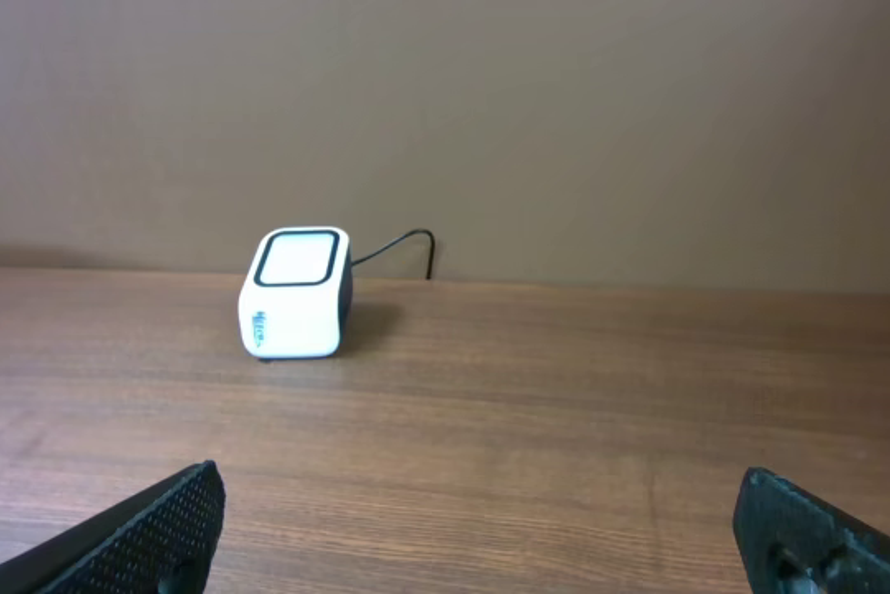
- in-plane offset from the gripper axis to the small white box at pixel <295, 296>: 16.5 centimetres to the left, 12.6 centimetres down
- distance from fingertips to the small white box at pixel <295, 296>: 41.2 centimetres
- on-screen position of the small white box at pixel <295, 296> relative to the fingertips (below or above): above
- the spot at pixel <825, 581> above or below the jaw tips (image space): below
